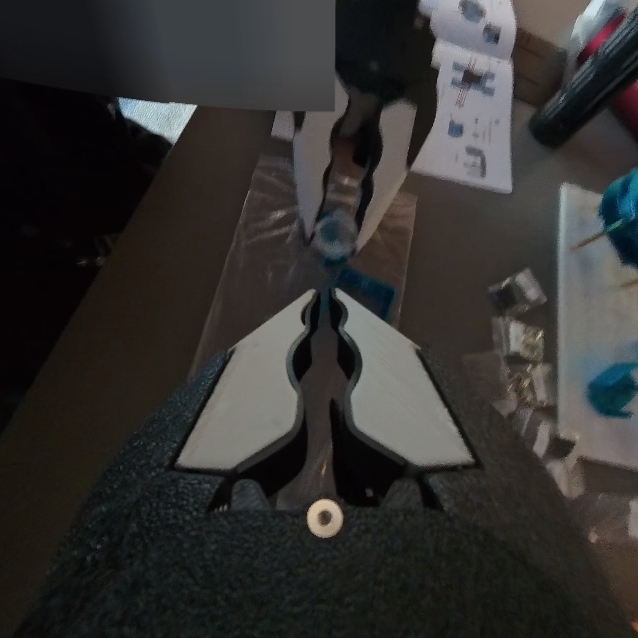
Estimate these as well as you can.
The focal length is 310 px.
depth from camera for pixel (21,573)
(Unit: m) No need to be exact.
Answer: The camera is 0.22 m from pixel (21,573).
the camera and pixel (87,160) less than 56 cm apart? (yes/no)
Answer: yes
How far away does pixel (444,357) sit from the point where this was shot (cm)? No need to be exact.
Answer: 29 cm from the camera.
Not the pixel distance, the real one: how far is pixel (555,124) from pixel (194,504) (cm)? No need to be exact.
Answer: I'd say 51 cm.
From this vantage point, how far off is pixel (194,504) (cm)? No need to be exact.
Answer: That's 6 cm.
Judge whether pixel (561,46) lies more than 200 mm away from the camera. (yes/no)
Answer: yes
